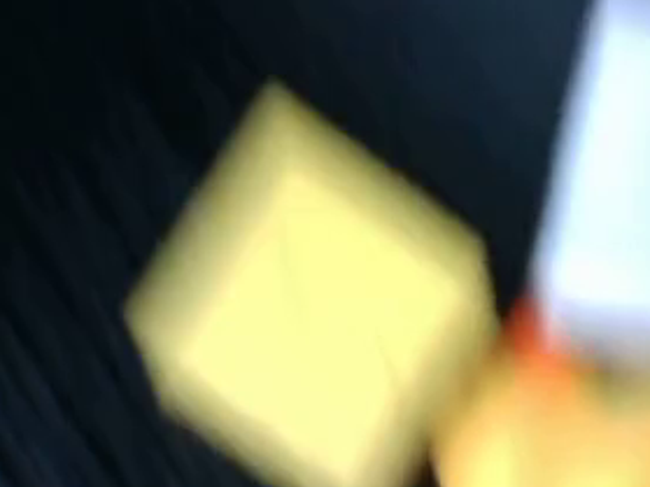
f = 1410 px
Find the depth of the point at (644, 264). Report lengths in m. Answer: 0.214 metres
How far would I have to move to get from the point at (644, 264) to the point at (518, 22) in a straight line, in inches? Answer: 1.7 inches
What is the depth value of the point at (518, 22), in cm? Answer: 22.4 centimetres
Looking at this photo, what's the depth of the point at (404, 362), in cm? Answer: 21.2 centimetres
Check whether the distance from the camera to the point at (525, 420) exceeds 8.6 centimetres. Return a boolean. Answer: true
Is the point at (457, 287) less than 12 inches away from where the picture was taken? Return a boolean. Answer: true
